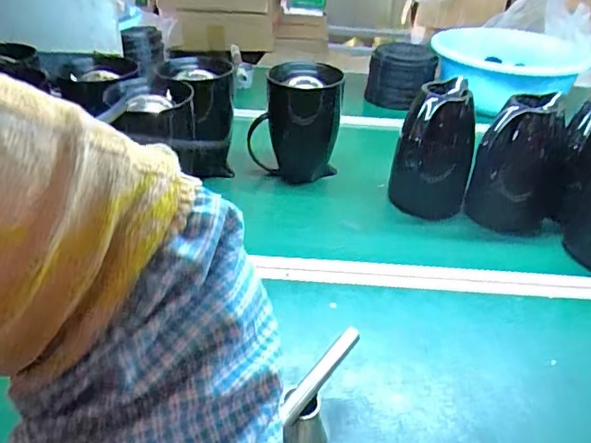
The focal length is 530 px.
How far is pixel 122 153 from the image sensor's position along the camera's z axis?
213 mm

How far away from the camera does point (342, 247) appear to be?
2.746 feet

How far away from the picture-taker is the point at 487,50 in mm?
1545

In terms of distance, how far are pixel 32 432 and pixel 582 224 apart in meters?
0.827

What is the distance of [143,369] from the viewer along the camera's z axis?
195 millimetres

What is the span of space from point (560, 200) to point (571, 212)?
0.043 metres

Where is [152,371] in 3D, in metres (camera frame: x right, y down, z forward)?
(-0.053, 0.055, 0.196)

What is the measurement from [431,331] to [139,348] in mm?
522

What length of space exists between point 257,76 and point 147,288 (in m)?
1.117

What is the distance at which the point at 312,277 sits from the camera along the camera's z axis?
74.4cm

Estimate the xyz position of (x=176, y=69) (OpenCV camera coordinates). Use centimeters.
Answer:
(-21.1, -26.8, 93.6)

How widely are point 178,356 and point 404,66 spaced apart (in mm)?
1200

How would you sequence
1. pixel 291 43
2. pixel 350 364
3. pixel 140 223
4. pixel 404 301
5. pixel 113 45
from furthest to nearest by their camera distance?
pixel 291 43 > pixel 113 45 > pixel 404 301 > pixel 350 364 > pixel 140 223

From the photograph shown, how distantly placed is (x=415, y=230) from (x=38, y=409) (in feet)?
2.355

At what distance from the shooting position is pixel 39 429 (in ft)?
0.685

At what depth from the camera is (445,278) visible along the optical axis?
2.440ft

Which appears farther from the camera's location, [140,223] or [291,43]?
[291,43]

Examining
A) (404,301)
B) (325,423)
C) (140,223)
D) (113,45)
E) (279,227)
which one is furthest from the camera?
(113,45)

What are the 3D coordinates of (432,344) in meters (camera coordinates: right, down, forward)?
(0.166, 0.148, 0.640)

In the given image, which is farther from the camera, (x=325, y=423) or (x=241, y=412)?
(x=325, y=423)

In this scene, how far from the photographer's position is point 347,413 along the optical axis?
559 mm

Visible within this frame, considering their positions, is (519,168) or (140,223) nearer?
(140,223)

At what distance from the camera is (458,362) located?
0.618 m
